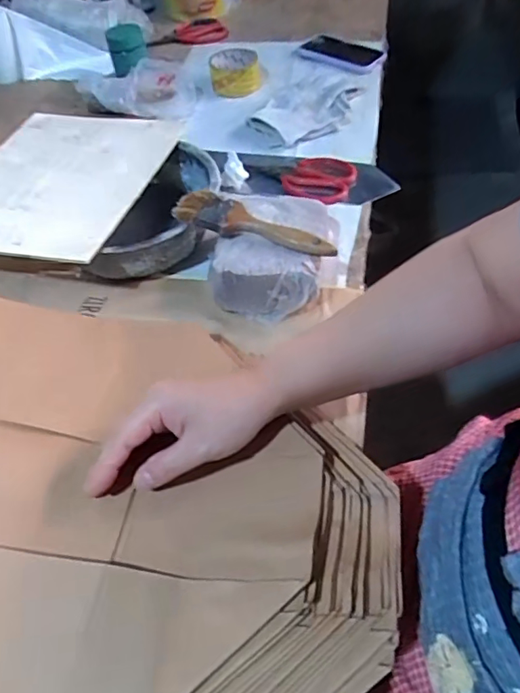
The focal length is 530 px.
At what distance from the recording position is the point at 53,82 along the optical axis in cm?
109.4

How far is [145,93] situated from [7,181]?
352 mm

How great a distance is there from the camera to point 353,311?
0.41m

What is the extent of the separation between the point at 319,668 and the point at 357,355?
210mm

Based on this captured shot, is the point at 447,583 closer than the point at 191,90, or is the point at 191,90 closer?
the point at 447,583

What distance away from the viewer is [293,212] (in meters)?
0.61

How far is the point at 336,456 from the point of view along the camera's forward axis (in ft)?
1.40

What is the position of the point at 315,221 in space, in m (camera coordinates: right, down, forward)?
(0.061, -0.139, 0.591)

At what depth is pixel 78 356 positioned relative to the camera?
0.53 m

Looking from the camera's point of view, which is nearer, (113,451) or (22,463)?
(113,451)

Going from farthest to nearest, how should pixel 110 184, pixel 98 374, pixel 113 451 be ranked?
pixel 110 184
pixel 98 374
pixel 113 451

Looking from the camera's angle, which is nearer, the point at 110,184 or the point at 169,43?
the point at 110,184

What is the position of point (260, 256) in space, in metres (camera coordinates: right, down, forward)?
(0.000, -0.095, 0.564)

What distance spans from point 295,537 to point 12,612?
184 mm

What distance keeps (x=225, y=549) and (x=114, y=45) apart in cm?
98.5

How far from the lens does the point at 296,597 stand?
1.069ft

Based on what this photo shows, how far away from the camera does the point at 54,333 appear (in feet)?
1.74

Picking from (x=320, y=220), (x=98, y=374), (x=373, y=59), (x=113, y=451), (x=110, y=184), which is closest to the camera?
(x=113, y=451)

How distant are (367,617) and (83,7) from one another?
1.32 meters

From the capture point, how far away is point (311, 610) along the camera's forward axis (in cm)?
33.1

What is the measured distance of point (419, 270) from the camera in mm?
411

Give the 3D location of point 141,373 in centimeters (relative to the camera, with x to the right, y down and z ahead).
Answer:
(-12.1, 2.7, 54.0)

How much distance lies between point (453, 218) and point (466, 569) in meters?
1.63
